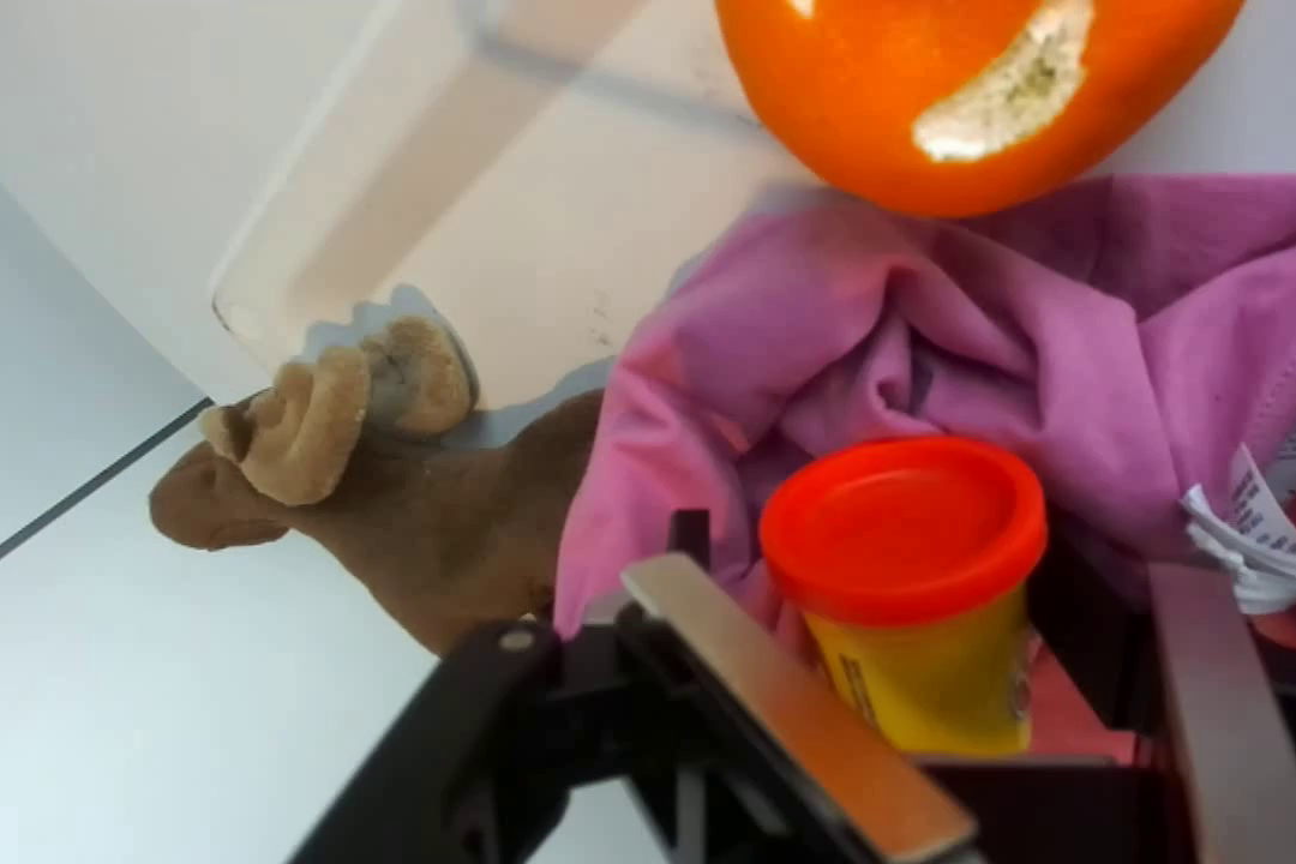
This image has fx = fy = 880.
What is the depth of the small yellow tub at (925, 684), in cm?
14.0
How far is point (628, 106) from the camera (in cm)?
20.1
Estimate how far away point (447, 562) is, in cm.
24.3
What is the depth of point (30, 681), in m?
0.81
